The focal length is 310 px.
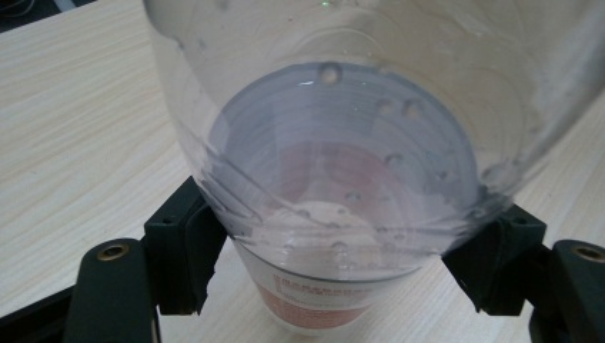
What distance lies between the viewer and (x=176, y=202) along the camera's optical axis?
0.08 metres

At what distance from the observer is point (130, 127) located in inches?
9.96

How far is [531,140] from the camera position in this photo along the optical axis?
241mm

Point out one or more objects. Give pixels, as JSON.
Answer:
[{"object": "bottle", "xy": [336, 177]}]

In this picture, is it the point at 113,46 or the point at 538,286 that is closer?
the point at 538,286

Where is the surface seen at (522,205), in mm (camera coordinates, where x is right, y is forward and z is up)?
(160, 224, -24)

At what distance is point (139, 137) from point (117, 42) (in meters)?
0.14

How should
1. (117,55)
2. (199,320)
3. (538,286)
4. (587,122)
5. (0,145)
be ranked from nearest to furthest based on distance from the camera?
(538,286) < (199,320) < (0,145) < (587,122) < (117,55)

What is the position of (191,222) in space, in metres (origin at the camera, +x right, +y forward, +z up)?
(-0.026, 0.073, -0.012)

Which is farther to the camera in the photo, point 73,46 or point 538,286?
point 73,46

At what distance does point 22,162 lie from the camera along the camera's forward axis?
23.1 centimetres

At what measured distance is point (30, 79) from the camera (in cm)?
28.2

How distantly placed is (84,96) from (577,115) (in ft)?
1.41

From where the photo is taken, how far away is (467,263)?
8.3cm

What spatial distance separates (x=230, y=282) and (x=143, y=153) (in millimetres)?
124

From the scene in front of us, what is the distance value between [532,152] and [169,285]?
0.892 feet

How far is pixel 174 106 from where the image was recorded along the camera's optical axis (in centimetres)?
24.8

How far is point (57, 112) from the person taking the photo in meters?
0.26
